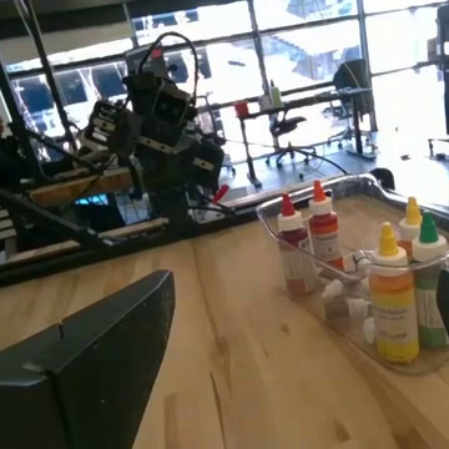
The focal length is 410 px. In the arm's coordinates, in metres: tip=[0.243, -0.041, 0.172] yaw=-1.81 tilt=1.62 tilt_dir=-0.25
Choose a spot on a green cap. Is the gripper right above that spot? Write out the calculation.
Green cap: pixel (430, 236)
Where the gripper would land: below the picture
Error right in the picture ≈ 0.099 m
Error up in the picture ≈ 0.217 m
Picture right, in the arm's axes = (cos(yaw), sin(yaw)) = (cos(-1.81), sin(-1.81)) = (-0.237, -0.972)
Picture up, in the arm's axes = (-sin(yaw), cos(yaw)) = (0.972, -0.237)
Move = error right * picture right + error up * picture up = 0.099 * (-0.237, -0.972) + 0.217 * (0.972, -0.237) = (0.187, -0.148) m
Target = tip + move = (0.243, -0.041) + (0.187, -0.148) = (0.430, -0.189) m
Length of the move = sqrt(0.187^2 + (-0.148)^2) = 0.238 m
Lined up (within 0.02 m)? 0.238 >= 0.02, so no
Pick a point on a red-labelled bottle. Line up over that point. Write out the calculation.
Red-labelled bottle: pixel (297, 262)
Where the gripper would land: below the picture
Error right in the picture ≈ -0.019 m
Error up in the picture ≈ 0.342 m
Picture right, in the arm's axes = (cos(yaw), sin(yaw)) = (cos(-1.81), sin(-1.81)) = (-0.237, -0.972)
Picture up, in the arm's axes = (-sin(yaw), cos(yaw)) = (0.972, -0.237)
Move = error right * picture right + error up * picture up = -0.019 * (-0.237, -0.972) + 0.342 * (0.972, -0.237) = (0.337, -0.063) m
Target = tip + move = (0.243, -0.041) + (0.337, -0.063) = (0.580, -0.104) m
Length of the move = sqrt(0.337^2 + (-0.063)^2) = 0.343 m
Lined up before moving (within 0.02 m)? 0.343 >= 0.02, so no
